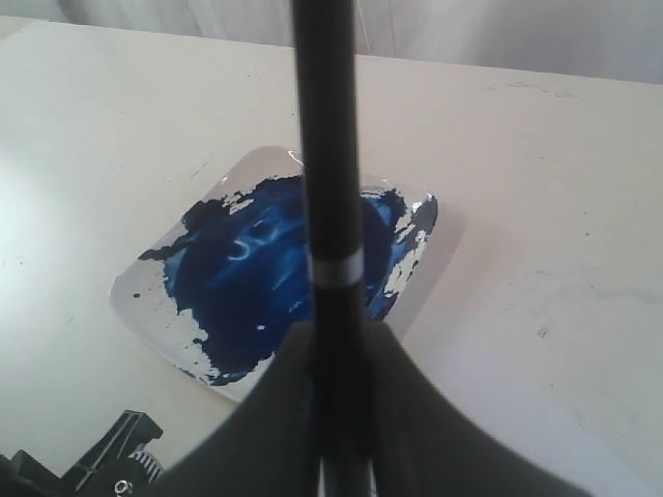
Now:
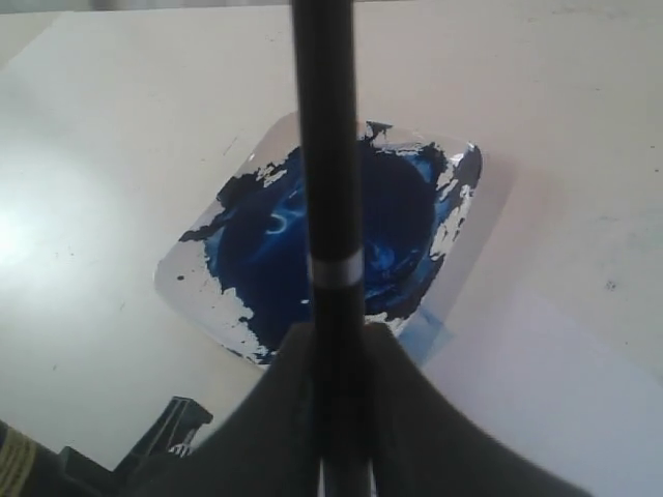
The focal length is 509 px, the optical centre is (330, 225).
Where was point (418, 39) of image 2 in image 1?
[386, 93]
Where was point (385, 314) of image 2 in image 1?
hidden
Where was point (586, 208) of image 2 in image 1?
[526, 262]
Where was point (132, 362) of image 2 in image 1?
[78, 377]
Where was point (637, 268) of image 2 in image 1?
[566, 319]
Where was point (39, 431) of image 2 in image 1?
out of view
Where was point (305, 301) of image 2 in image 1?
[261, 327]
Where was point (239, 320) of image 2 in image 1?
[193, 341]
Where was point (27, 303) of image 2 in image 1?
out of view
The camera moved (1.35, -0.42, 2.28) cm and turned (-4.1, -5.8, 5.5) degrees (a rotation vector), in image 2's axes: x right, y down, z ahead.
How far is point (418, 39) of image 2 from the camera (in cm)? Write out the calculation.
Match in image 1: (386, 93)
Lens distortion: small
Corrected for the turn = (386, 93) rotated by (4.1, 5.8, -5.5) degrees = (425, 43)
Disparity in x = 425 - 418 = 7 px, too small to triangulate
Estimated depth ~ 59.0 cm
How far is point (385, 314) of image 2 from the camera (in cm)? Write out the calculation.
Match in image 1: hidden, so can't triangulate
Estimated depth ~ 37.1 cm
